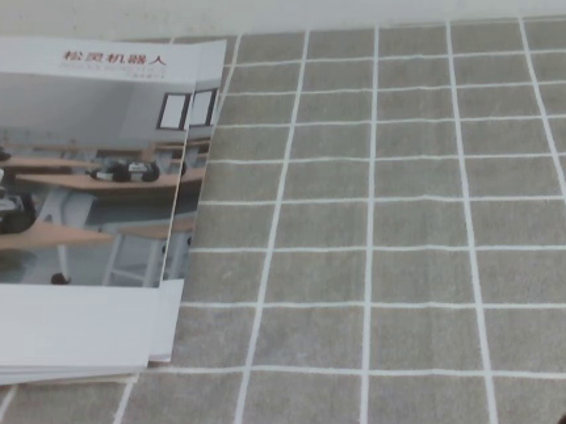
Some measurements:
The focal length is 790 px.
Guess how far point <210, 95> is from the lens. No need to be exact. approximately 0.50 m
At which pixel can you see the cloth, and how far away, in m? <440, 188>, 0.42 m
How far off is point <466, 252> from whoever took this picture? No need to be exact. approximately 0.37 m
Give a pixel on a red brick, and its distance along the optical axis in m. not in frame
